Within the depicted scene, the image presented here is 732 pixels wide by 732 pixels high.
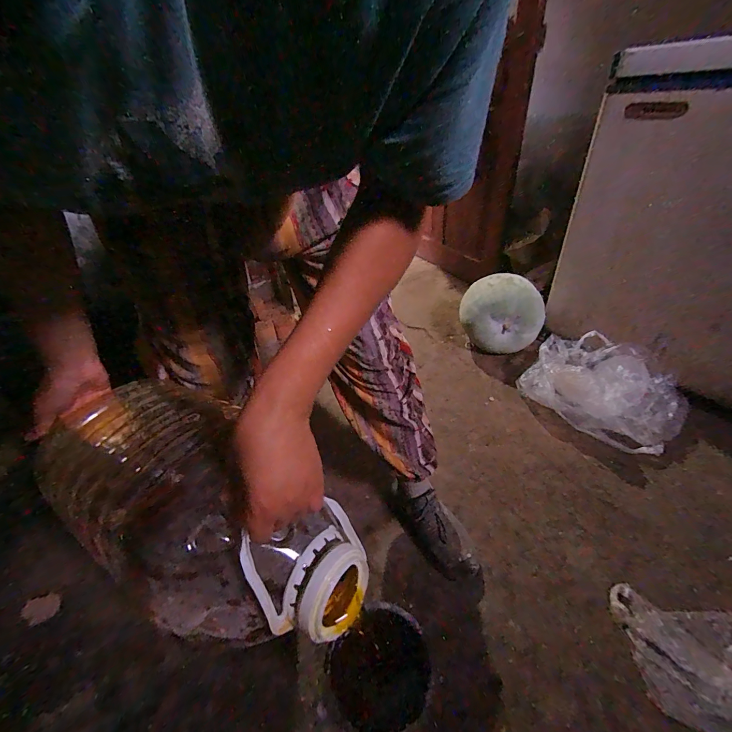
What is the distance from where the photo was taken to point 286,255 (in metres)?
0.540

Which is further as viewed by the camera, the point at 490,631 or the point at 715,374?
the point at 715,374

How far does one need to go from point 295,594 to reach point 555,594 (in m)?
0.695

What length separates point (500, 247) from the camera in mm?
1705

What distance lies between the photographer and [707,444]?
39.41 inches

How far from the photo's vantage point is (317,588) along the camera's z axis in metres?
0.338

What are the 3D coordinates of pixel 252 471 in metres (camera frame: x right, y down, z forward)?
(-0.094, 0.088, 0.294)

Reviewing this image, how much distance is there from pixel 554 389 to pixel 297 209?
38.85 inches

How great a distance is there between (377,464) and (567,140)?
4.647 ft

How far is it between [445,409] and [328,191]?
87.1 centimetres

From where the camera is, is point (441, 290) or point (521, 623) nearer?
point (521, 623)

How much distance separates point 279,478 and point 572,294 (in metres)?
1.382

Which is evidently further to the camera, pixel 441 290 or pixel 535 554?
pixel 441 290

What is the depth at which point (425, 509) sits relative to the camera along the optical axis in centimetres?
82.6

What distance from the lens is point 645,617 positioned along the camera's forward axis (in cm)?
71.2

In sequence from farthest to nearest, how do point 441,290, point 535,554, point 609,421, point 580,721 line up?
point 441,290, point 609,421, point 535,554, point 580,721

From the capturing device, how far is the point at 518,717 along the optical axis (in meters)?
0.627

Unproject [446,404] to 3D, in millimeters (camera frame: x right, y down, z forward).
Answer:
(277, 133, 1216)

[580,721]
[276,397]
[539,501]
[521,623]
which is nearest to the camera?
[276,397]

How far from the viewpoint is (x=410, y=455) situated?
0.787m

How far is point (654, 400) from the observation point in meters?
1.123

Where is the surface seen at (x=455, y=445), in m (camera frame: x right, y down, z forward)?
(0.275, 0.244, 1.082)

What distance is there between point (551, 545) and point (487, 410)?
44.9cm
